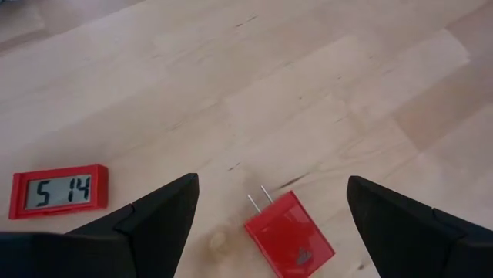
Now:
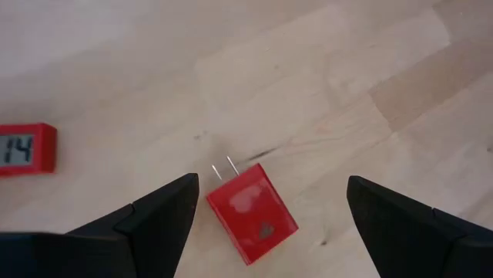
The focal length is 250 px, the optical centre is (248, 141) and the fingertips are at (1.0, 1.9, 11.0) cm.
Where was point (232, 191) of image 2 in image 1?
[267, 218]
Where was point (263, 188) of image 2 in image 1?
[296, 214]
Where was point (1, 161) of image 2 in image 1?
[66, 200]
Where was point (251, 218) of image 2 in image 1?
[287, 243]
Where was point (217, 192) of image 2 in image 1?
[254, 220]
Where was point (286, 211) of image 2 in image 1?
[321, 236]
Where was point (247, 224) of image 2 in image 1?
[284, 249]
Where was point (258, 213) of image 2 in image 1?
[294, 238]
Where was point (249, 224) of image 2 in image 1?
[286, 249]
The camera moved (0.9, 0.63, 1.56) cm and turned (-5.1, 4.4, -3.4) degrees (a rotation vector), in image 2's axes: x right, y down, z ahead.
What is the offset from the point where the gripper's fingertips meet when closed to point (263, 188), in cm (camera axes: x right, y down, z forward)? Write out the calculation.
In image 1: (296, 214)
Lens distortion: small
With the camera's turn undone = (296, 214) rotated by (5.1, -4.4, 3.4) degrees = (272, 192)
Shift in x = 272 - 263 = 9 px, too small to triangulate
Depth by eye ≈ 17.7 cm
Right of the camera = (x - centre x) · depth / focal length = (263 - 248) · 17.7 / 250 = 1.1 cm
Down from the camera = (y - centre y) · depth / focal length = (188 - 141) · 17.7 / 250 = 3.3 cm
Offset = (right, down, depth) - fingertips = (1.1, 3.3, 17.7) - (1.0, 1.9, 11.0) = (0.1, 1.4, 6.7) cm
If I closed now, would that point be between the fingertips? no
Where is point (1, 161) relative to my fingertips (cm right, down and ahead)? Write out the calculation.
In image 1: (66, 200)
Lens distortion: small
With the camera's turn undone = (66, 200) rotated by (5.1, -4.4, 3.4) degrees = (35, 168)
Shift in x = 35 - 1 = 34 px
Pixels from centre = 35 - 248 = -213 px
Depth = (focal length · move right - pixels from centre · move ahead) / shift = (250 · 0.9 - (-213) · 1.56) / 34 = (225 - (-332.28)) / 34 = 557.28 / 34 = 16.4 cm
Right of the camera ≈ -16.4 cm
Down from the camera ≈ 1.3 cm
Offset = (right, down, depth) - fingertips = (-16.4, 1.3, 16.4) - (1.0, 1.9, 11.0) = (-17.4, -0.6, 5.4) cm
If I closed now, would that point be between the fingertips? no
